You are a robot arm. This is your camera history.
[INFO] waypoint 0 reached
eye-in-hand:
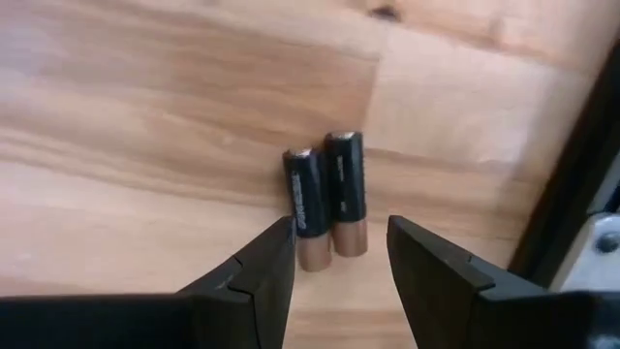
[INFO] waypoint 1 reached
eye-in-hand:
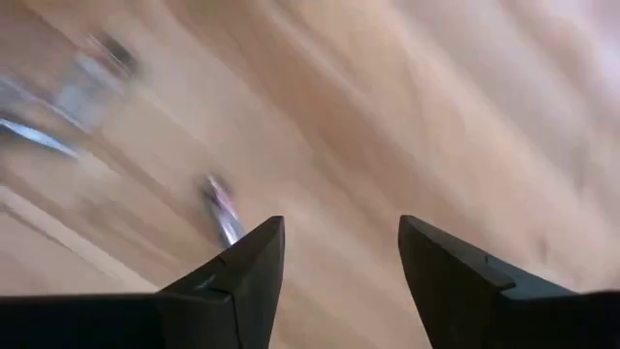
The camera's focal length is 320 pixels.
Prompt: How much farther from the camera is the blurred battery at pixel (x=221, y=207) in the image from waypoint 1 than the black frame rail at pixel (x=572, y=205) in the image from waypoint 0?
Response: 6.3 cm

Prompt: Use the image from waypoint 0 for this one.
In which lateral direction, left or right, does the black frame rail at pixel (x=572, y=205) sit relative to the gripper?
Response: right

